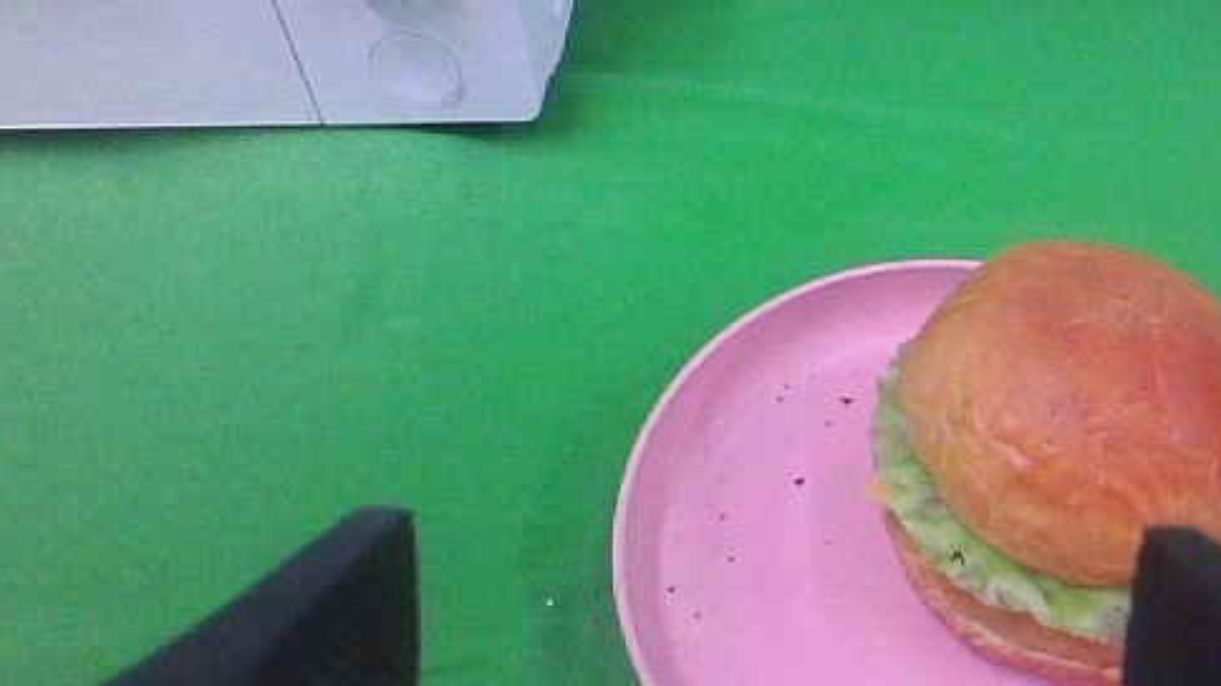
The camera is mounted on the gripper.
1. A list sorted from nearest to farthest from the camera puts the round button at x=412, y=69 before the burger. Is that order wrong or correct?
wrong
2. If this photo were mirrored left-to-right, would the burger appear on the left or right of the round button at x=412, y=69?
left
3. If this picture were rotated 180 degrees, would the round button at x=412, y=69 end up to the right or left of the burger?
right
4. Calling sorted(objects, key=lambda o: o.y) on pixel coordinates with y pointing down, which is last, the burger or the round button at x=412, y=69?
the burger
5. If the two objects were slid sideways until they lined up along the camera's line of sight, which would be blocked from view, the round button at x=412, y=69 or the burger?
the round button
